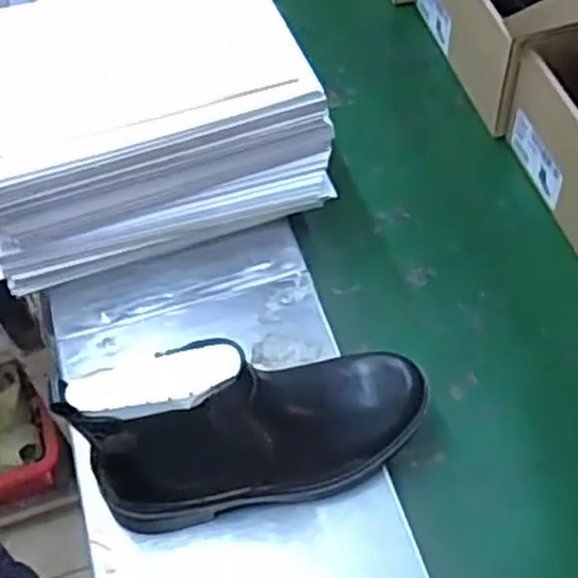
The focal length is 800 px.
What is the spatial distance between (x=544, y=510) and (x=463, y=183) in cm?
31.9

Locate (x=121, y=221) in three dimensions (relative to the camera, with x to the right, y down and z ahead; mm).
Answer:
(-148, -60, 713)

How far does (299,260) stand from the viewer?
737mm

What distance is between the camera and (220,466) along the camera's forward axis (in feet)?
1.831

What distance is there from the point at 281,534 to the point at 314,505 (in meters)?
0.033

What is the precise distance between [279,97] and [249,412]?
27.2 centimetres

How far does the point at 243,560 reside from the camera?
1.980 ft

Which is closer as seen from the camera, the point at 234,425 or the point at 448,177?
the point at 234,425

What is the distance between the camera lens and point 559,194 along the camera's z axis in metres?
0.786

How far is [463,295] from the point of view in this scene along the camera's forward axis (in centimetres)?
73.8

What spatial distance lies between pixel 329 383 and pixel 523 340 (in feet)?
0.670

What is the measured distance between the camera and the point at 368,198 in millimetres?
804

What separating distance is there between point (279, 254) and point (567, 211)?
0.294 metres

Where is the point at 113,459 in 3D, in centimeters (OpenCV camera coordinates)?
(-11.3, 11.0, 52.5)

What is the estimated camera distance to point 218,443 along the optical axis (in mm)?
549

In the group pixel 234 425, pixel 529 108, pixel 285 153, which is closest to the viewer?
pixel 234 425

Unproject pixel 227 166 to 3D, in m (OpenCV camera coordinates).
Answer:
(-0.054, -0.107, 0.698)

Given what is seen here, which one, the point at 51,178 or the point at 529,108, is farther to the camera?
the point at 529,108

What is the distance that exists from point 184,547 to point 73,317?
235mm

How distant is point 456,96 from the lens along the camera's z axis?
0.918 meters

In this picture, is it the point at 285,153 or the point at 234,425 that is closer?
the point at 234,425

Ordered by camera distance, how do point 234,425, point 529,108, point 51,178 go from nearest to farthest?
point 234,425 < point 51,178 < point 529,108

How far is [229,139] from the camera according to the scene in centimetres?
67.6
